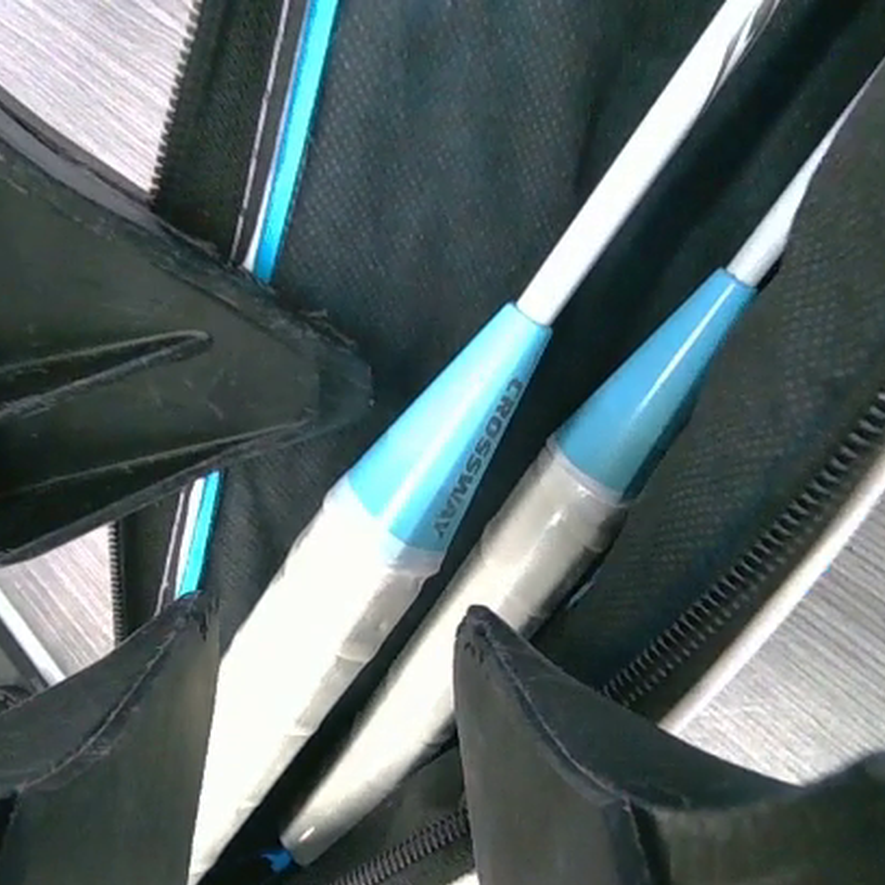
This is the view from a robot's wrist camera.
Q: How far do the fingertips need to slide left or right to match up with the black zipper at 794,526 (centimetres)? Format: JSON Positive means left.
A: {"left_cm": -6.6}
Q: Depth reading at the black zipper at 794,526 (centimetres)? Format: JSON
A: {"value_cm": 11.9}
